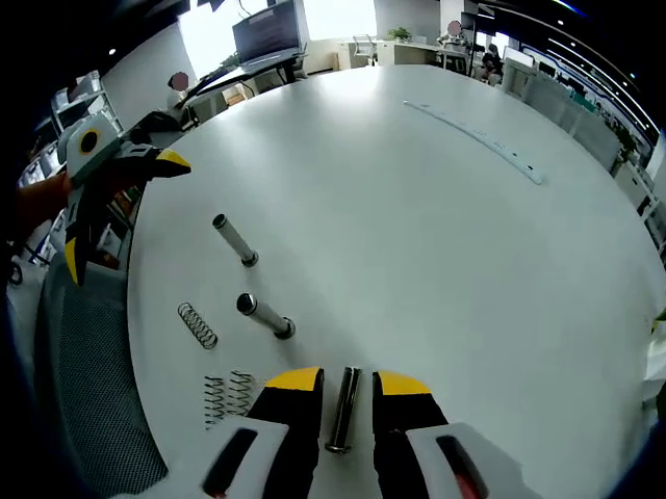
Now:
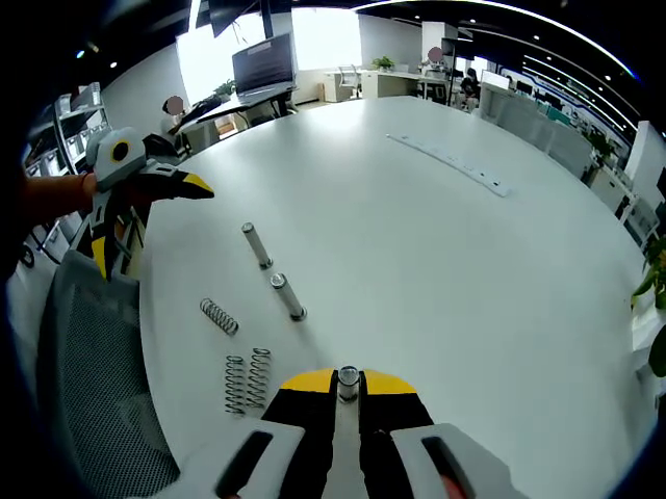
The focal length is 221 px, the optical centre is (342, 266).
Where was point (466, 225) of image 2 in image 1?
[499, 217]
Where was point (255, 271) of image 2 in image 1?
[239, 269]
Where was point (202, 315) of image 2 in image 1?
[180, 320]
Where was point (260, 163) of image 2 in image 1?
[258, 134]
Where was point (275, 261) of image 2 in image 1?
[261, 256]
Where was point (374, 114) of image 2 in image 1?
[390, 83]
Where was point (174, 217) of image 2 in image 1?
[163, 200]
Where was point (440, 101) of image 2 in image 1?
[461, 73]
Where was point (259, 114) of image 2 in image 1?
[269, 84]
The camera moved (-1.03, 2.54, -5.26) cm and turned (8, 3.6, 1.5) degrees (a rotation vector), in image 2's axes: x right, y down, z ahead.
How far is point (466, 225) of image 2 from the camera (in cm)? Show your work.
Match in image 1: (499, 217)
Lens distortion: too large to triangulate
Estimated depth ≈ 25.8 cm
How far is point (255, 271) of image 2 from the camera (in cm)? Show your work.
Match in image 1: (239, 269)
Lens distortion: too large to triangulate
Estimated depth ≈ 23.4 cm
